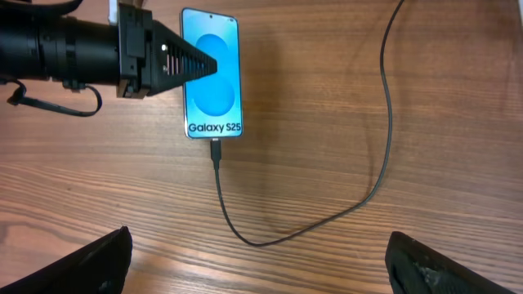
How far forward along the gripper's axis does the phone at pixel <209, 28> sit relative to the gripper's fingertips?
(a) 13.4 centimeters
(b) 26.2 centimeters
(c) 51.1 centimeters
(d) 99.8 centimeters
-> b
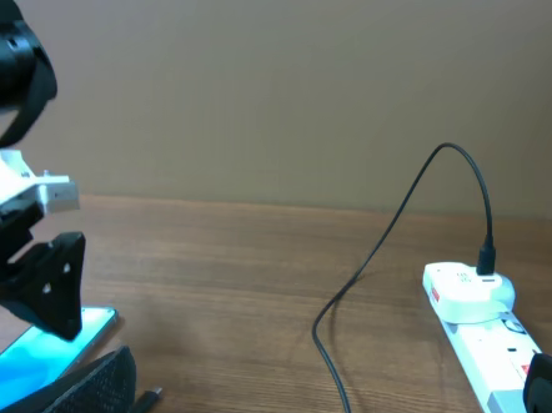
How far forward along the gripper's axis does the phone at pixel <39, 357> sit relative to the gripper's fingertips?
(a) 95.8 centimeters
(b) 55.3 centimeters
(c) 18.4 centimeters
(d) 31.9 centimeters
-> c
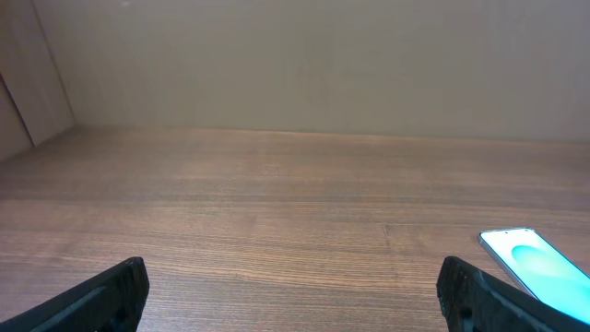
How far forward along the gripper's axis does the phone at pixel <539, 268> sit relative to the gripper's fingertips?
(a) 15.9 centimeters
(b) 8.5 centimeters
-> a
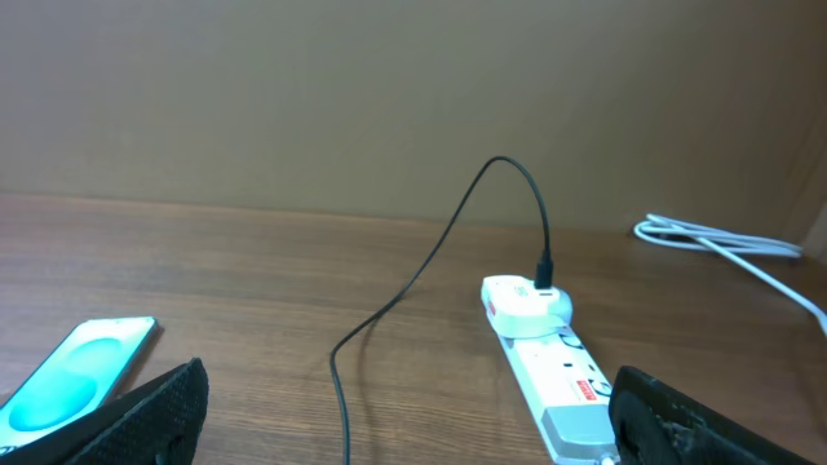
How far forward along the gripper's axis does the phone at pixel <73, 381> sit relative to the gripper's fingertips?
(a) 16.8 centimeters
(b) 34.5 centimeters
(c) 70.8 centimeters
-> a
